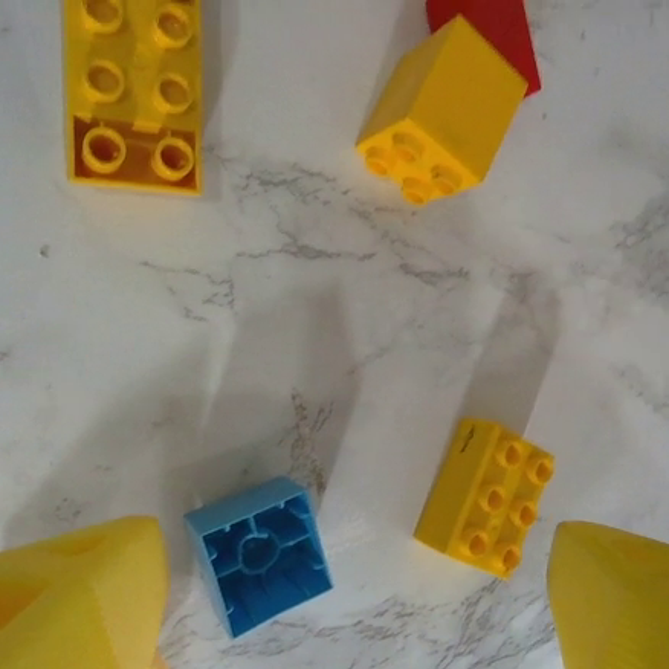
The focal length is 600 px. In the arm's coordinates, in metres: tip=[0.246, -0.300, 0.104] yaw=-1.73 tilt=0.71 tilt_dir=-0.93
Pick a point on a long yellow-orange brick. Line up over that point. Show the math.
Long yellow-orange brick: at (133, 92)
Where the gripper would land: (200, 456)
Gap right in the image ≈ -0.022 m
Gap up in the image ≈ 0.094 m
Image right, in the arm's axes = (cos(yaw), sin(yaw)) = (cos(-1.73), sin(-1.73)) = (-0.159, -0.987)
Image up, in the arm's axes = (-sin(yaw), cos(yaw)) = (0.987, -0.159)
Move = gap right × image right + gap up × image up = -0.022 × (-0.159, -0.987) + 0.094 × (0.987, -0.159) = (0.096, 0.007) m
Goal = tip + move = (0.246, -0.300) + (0.096, 0.007) = (0.342, -0.293) m
Distance to move = √(0.096² + 0.007²) = 0.096 m
Lined up already (within 0.02 m)? 0.096 ≥ 0.02, so no
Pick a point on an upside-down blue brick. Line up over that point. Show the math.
Upside-down blue brick: at (258, 553)
Where the gripper would land: (200, 456)
Gap right in the image ≈ 0.013 m
Gap up in the image ≈ -0.027 m
Image right, in the arm's axes = (cos(yaw), sin(yaw)) = (cos(-1.73), sin(-1.73)) = (-0.159, -0.987)
Image up, in the arm's axes = (-sin(yaw), cos(yaw)) = (0.987, -0.159)
Move = gap right × image right + gap up × image up = 0.013 × (-0.159, -0.987) + (-0.027) × (0.987, -0.159) = (-0.029, -0.009) m
Goal = tip + move = (0.246, -0.300) + (-0.029, -0.009) = (0.217, -0.309) m
Distance to move = √((-0.029)² + (-0.009)²) = 0.030 m
Lined up already (within 0.02 m)? 0.030 ≥ 0.02, so no
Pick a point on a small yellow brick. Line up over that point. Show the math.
Small yellow brick: at (484, 495)
Where the gripper would land: (200, 456)
Gap right in the image ≈ 0.088 m
Gap up in the image ≈ -0.017 m
Image right, in the arm's axes = (cos(yaw), sin(yaw)) = (cos(-1.73), sin(-1.73)) = (-0.159, -0.987)
Image up, in the arm's axes = (-sin(yaw), cos(yaw)) = (0.987, -0.159)
Move = gap right × image right + gap up × image up = 0.088 × (-0.159, -0.987) + (-0.017) × (0.987, -0.159) = (-0.031, -0.084) m
Goal = tip + move = (0.246, -0.300) + (-0.031, -0.084) = (0.215, -0.384) m
Distance to move = √((-0.031)² + (-0.084)²) = 0.090 m
Lined up already (within 0.02 m)? 0.090 ≥ 0.02, so no
